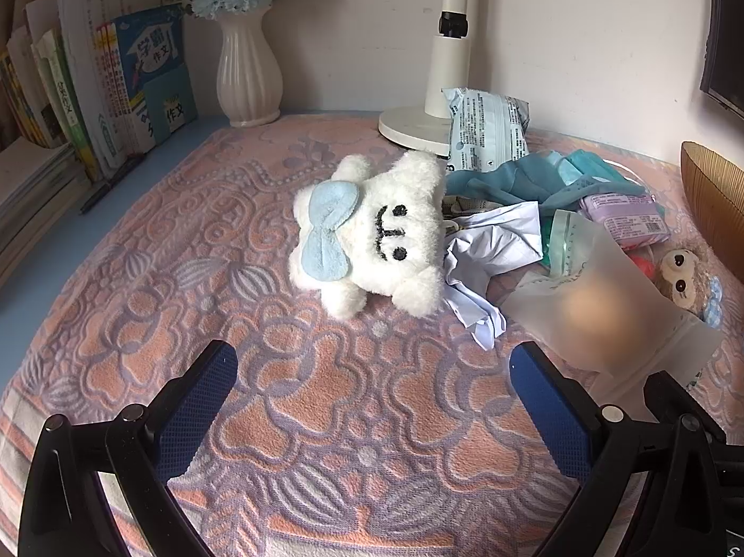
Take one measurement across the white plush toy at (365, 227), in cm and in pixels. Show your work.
Real size ≈ 7.8 cm
Opposite edges: (365, 157), (366, 302)
Apparent size = sqrt((366 - 365)^2 + (302 - 157)^2) = 145 px
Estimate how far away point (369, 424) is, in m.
0.125
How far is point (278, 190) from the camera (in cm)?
25.5
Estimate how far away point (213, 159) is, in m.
0.299
